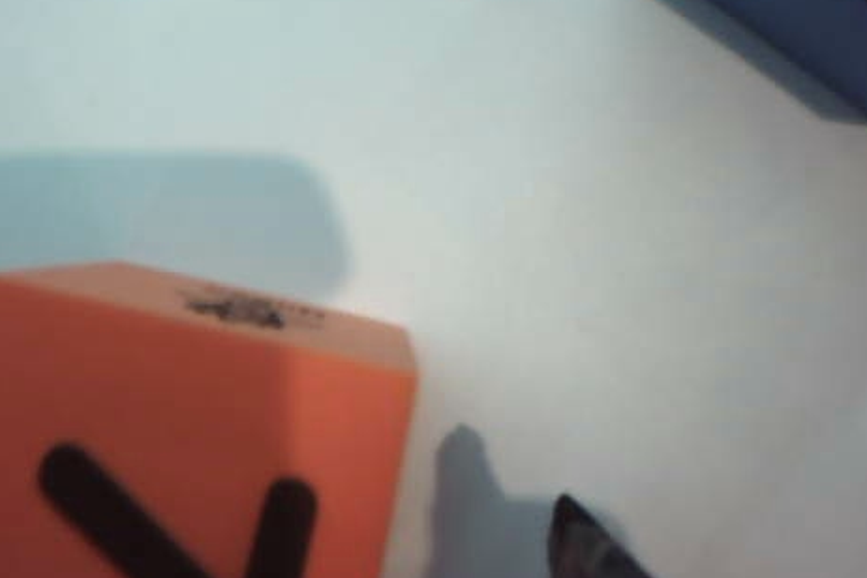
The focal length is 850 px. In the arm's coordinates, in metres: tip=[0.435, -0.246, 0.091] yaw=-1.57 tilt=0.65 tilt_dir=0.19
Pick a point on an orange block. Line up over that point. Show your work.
Orange block: pixel (162, 464)
Spot straight below the gripper: (227, 525)
Offset right in the picture ~ -0.007 m
Offset up in the picture ~ 0.007 m
Picture right, in the arm's axes = (cos(yaw), sin(yaw)) = (cos(-1.57), sin(-1.57)) = (0.001, -1.000)
Picture up, in the arm's axes = (-sin(yaw), cos(yaw)) = (1.000, 0.001)
Move = offset right * picture right + offset up * picture up = -0.007 * (0.001, -1.000) + 0.007 * (1.000, 0.001) = (0.007, 0.007) m
Target = tip + move = (0.435, -0.246) + (0.007, 0.007) = (0.442, -0.239) m
Distance to move = sqrt(0.007**2 + 0.007**2) = 0.010 m
Lined up already (within 0.02 m)? 0.010 < 0.02, so yes
